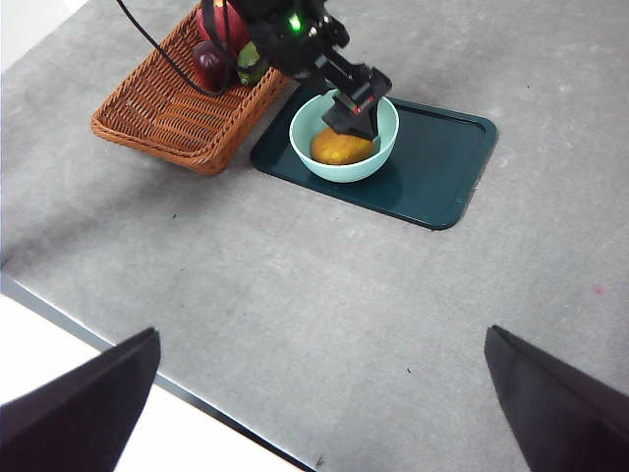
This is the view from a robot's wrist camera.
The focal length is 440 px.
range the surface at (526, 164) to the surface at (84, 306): 51 cm.
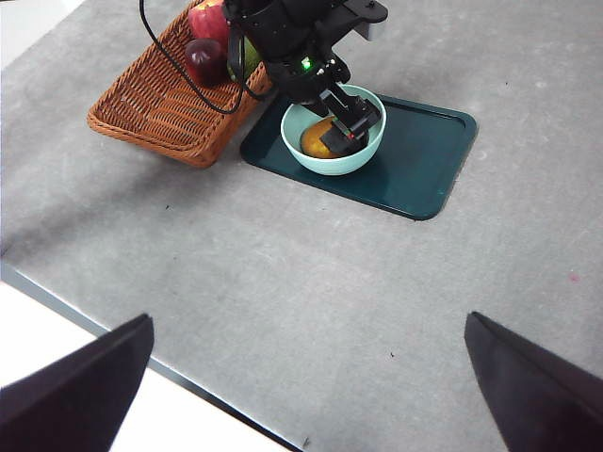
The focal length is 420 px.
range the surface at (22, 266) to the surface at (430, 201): 49 cm.
